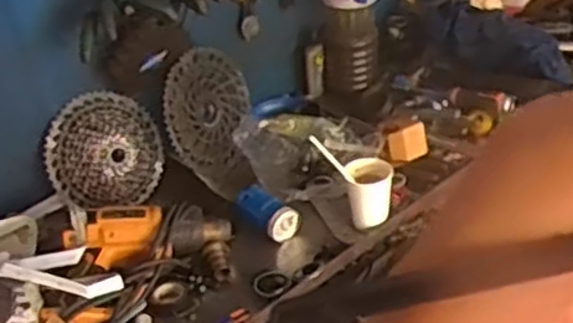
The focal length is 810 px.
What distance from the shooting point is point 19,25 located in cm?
118.1

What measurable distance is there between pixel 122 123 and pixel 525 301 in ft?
4.11

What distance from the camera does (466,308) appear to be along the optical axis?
4.07 inches

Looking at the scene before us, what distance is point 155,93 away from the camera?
134.2 centimetres

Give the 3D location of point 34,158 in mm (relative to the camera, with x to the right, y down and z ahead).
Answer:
(-413, -3, 1347)

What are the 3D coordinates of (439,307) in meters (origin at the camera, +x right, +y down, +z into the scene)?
(0.020, 0.019, 0.106)

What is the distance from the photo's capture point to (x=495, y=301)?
0.335 ft

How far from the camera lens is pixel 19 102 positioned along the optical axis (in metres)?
1.27

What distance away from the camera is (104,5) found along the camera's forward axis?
46.43 inches

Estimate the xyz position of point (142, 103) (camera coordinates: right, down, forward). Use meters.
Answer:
(-0.233, -0.090, 1.334)

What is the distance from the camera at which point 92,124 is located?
1.28 meters

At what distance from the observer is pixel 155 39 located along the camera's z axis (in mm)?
1271

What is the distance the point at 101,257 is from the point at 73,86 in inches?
14.94

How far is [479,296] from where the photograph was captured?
102mm
